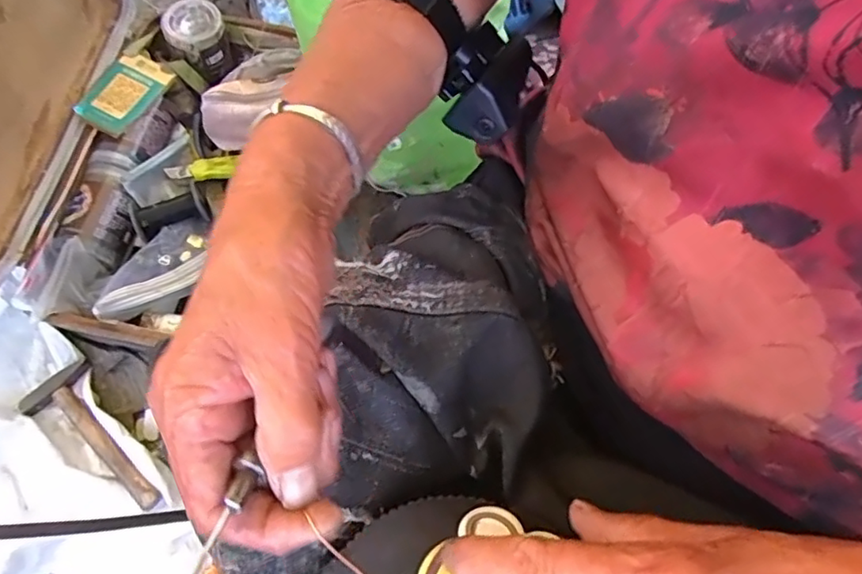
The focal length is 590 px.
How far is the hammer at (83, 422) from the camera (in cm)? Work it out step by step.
Edges: (65, 367), (145, 511)
Actual size parallel to the image plane ≈ 20.5 cm
Size in the image = √((145 − 65)² + (511 − 367)²) = 165 px
Distance = focal length × actual size ÷ size in the image = 590 × 20.5 ÷ 165 = 73.3 cm
